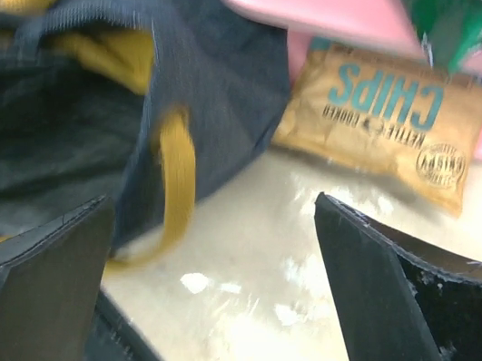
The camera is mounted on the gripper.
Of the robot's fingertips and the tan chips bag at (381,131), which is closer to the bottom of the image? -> the robot's fingertips
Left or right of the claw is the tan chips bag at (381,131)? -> right
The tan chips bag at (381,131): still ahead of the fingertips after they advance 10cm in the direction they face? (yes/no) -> yes
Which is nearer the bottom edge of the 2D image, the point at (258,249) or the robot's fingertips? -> the point at (258,249)
